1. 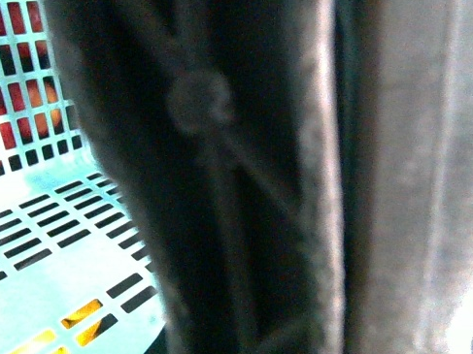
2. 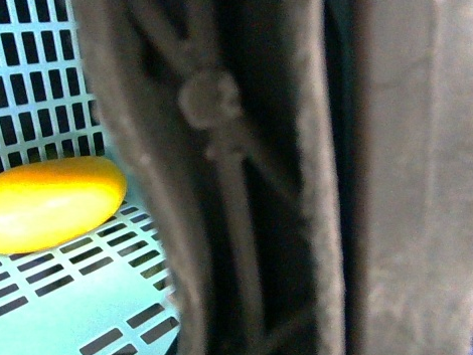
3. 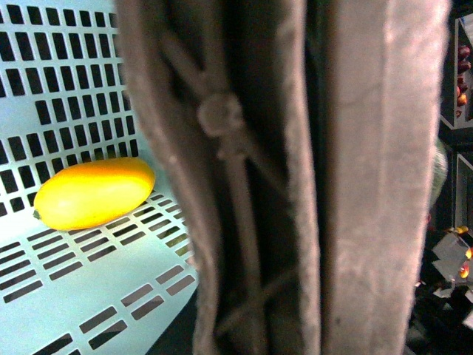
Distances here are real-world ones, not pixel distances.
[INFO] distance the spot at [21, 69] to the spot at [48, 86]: 2 cm
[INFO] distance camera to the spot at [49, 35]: 24 cm
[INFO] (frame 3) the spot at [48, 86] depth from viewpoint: 25 cm
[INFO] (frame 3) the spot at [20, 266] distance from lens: 23 cm
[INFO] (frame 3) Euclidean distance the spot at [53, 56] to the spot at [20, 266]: 17 cm
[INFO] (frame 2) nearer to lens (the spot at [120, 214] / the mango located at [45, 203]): the mango located at [45, 203]
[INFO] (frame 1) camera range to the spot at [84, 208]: 27 cm
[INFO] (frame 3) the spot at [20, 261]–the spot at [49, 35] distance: 18 cm
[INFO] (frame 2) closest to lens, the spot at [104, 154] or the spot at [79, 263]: the spot at [79, 263]
